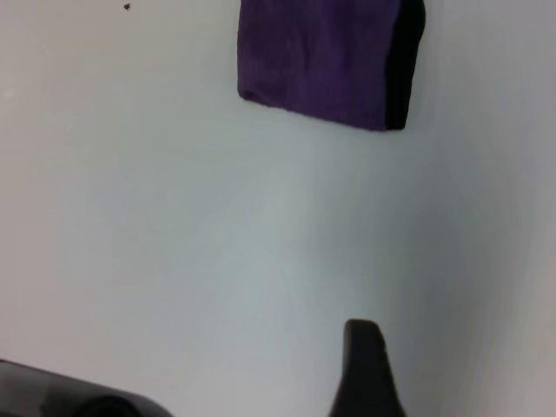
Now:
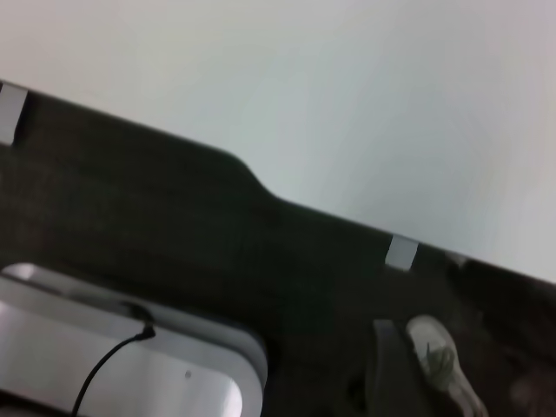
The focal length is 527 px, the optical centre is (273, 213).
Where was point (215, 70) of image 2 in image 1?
[122, 281]
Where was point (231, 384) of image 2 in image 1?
out of view
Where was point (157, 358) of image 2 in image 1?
out of view
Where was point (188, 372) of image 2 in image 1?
out of view
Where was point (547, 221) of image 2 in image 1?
out of view
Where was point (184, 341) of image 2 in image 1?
out of view
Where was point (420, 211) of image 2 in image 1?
out of view
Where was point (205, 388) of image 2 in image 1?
out of view
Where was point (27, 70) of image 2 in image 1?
out of view
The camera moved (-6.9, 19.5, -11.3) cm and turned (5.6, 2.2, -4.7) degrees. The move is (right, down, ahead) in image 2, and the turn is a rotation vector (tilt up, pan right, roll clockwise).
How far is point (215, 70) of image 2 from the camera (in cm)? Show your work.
Same point in image 1: (122, 281)
Lens distortion: small
Corrected for the turn = (122, 281) rotated by (-5.6, -2.2, 4.7) degrees = (90, 321)
Disparity in y = 321 - 70 = 251 px
Pixels from centre = 321 - 213 = 108 px
Depth = (focal length × move down - pixels from centre × move ahead) / disparity = (527 × 19.5 - 108 × (-11.3)) / 251 = (10276.5 - (-1220.4)) / 251 = 11496.9 / 251 = 45.8 cm
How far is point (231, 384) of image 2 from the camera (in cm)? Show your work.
Same point in image 1: out of view, so can't triangulate
Depth ≈ 82.0 cm
